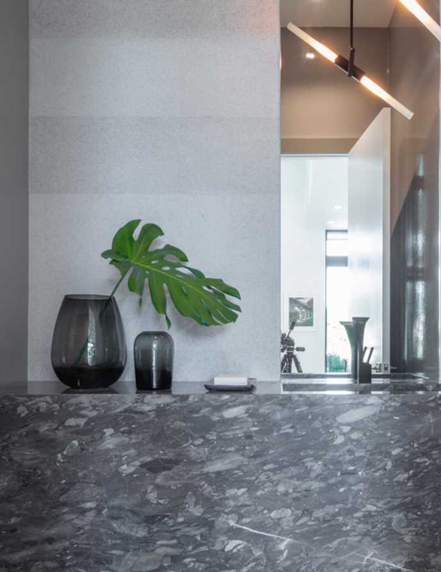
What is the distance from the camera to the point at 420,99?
2.60 metres

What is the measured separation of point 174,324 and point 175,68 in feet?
2.69

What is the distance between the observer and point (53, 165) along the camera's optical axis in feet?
8.78

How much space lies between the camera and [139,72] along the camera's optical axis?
2646 mm

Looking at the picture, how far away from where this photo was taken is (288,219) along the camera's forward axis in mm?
2630

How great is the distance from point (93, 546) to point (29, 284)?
34.2 inches

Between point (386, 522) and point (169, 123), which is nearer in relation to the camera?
point (386, 522)

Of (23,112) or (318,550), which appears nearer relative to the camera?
(318,550)

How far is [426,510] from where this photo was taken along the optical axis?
2181 millimetres

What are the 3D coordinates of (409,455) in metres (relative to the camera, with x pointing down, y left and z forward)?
(0.44, -0.50, 2.18)

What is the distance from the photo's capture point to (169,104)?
104 inches

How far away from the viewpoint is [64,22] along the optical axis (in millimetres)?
2654

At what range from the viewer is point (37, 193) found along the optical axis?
2.68m

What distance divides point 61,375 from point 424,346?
1.12 metres

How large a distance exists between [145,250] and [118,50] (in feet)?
2.26

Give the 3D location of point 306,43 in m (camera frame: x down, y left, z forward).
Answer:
(-0.77, -0.27, 2.59)

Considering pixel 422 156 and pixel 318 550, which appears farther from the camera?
pixel 422 156

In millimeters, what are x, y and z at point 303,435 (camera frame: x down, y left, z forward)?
(389, -219, 2203)

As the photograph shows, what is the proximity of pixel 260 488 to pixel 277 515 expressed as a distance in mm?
82

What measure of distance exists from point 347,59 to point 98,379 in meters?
1.25

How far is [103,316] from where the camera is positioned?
2.42m
